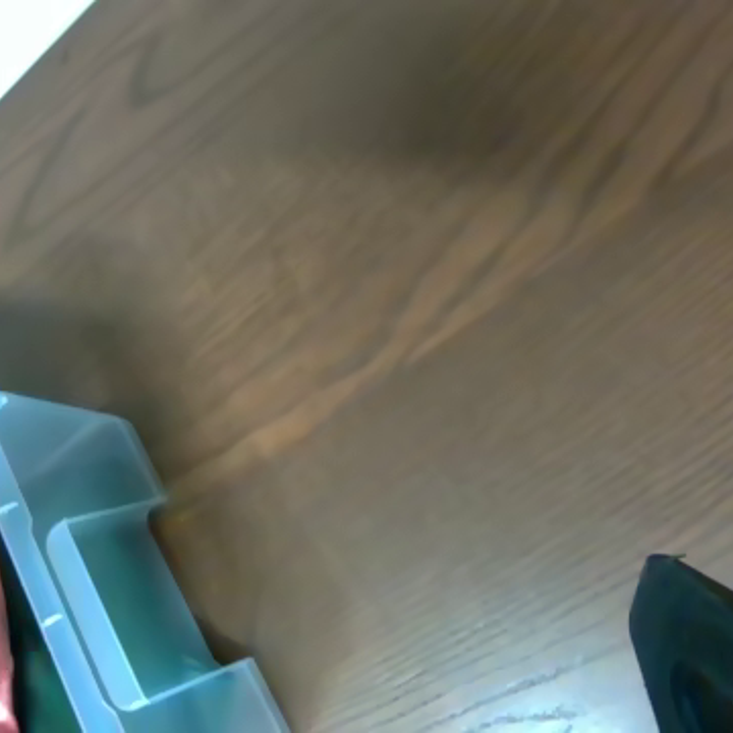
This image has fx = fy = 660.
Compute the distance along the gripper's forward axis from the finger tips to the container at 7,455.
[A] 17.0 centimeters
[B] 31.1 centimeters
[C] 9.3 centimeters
[A] 17.0 centimeters
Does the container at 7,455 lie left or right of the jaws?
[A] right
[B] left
[B] left
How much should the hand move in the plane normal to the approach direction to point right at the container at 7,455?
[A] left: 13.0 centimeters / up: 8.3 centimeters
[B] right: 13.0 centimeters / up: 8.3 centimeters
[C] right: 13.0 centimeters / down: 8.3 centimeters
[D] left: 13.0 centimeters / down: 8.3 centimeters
[D] left: 13.0 centimeters / down: 8.3 centimeters
